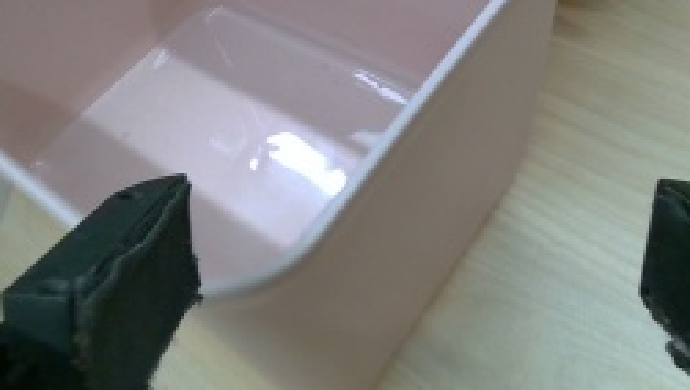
need distance point [490, 111] to point [34, 127]
Use centimeters.
22.8
Please report the distance between the lens and point [490, 111]. Use centimeters.
17.2
How far into the scene is point [34, 127], counting from the camera, in centimeters?
29.3
Let me check the distance from point [355, 127] to point [542, 319]. Use centimeters.
12.0
